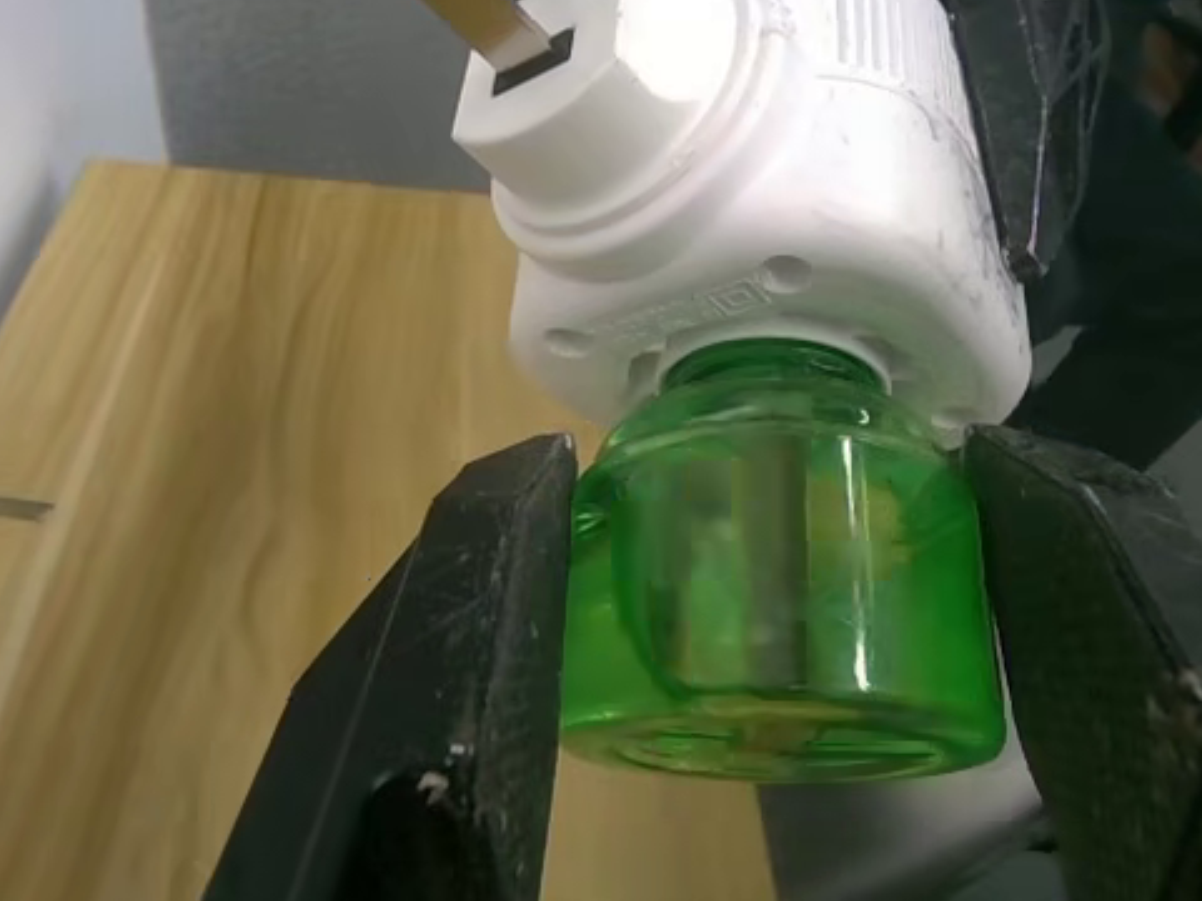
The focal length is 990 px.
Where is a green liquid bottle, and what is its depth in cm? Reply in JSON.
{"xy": [780, 631], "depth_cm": 8.3}
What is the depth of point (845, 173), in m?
0.093
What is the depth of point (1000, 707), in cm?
8.8
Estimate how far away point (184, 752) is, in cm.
32.1
